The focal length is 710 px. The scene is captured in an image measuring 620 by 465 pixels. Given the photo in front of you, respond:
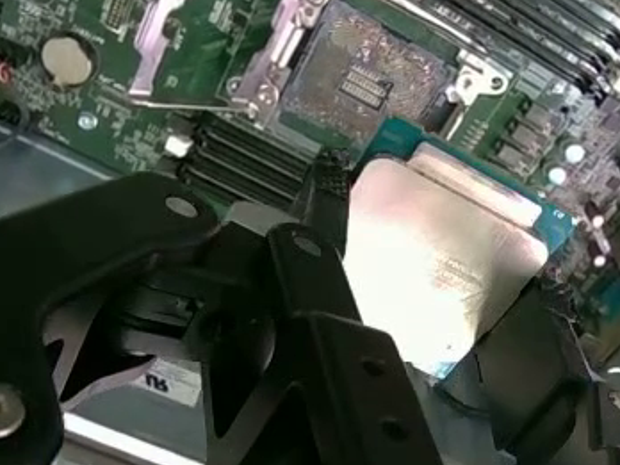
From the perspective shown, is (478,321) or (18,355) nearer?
(18,355)

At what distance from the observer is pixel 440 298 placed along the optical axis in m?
0.150

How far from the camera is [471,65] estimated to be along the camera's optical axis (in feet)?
0.962

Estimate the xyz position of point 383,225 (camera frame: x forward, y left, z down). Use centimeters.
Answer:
(14.3, -1.5, -0.1)

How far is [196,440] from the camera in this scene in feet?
0.749

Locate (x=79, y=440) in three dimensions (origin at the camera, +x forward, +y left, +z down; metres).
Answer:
(0.212, 0.069, 0.062)

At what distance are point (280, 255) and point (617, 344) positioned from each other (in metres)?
0.270

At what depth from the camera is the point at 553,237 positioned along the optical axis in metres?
0.141

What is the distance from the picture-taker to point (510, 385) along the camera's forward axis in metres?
0.136

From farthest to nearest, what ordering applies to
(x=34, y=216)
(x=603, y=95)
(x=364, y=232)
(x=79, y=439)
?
(x=603, y=95) → (x=79, y=439) → (x=364, y=232) → (x=34, y=216)

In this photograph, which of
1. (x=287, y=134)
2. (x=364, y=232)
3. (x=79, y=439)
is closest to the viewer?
(x=364, y=232)

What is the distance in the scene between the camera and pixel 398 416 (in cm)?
7.7

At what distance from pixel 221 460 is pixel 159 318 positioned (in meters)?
0.022

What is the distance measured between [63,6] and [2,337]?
26.1 centimetres

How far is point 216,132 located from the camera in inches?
12.55

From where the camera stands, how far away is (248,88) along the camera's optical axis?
1.011ft

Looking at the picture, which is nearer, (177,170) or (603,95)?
(603,95)

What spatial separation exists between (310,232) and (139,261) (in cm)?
3.0

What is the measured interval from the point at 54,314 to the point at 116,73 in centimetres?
25.2

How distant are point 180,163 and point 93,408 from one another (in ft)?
0.441

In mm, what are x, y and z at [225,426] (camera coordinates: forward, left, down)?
(104, 12, 29)

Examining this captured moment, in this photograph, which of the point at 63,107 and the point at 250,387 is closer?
the point at 250,387

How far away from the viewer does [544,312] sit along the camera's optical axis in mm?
137
